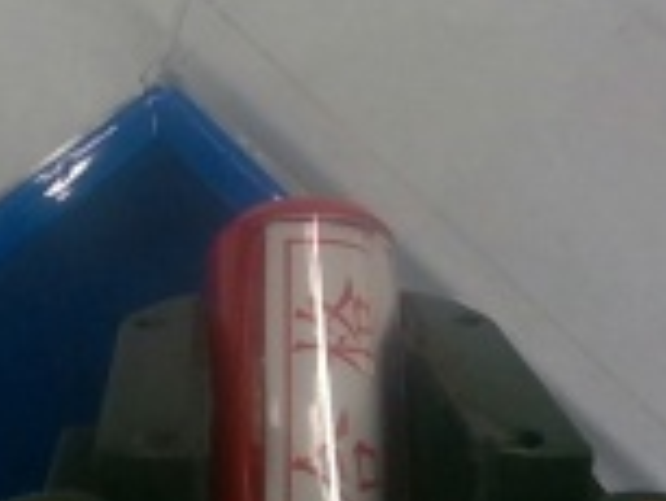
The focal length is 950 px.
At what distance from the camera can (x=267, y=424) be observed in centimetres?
9.1

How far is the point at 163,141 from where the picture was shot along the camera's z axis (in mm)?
164

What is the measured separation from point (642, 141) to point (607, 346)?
44 mm

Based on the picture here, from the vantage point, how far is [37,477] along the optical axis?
13.8cm

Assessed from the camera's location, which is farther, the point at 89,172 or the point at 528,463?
the point at 89,172

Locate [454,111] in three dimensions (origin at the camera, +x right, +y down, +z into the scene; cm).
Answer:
(2.3, -2.7, 19.3)

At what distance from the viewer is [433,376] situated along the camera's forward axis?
8.8 cm

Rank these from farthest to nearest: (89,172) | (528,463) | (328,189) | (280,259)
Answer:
(328,189), (89,172), (280,259), (528,463)

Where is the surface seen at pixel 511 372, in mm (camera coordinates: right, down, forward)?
(16, 11, 89)

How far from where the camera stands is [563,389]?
171 millimetres

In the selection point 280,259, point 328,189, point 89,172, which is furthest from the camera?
point 328,189

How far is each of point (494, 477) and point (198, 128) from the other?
104mm

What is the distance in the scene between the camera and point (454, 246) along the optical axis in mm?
180

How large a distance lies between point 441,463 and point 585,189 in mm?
115

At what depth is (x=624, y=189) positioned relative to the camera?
0.190 meters

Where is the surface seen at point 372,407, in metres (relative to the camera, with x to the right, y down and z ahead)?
(0.004, 0.016, 0.094)

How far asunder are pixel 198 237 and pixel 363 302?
6.7 centimetres

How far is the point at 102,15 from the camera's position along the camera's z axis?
7.62 inches

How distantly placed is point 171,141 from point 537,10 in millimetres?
87

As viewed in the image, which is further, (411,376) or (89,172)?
(89,172)

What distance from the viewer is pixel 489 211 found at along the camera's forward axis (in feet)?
0.605

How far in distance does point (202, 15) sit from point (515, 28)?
0.064 meters
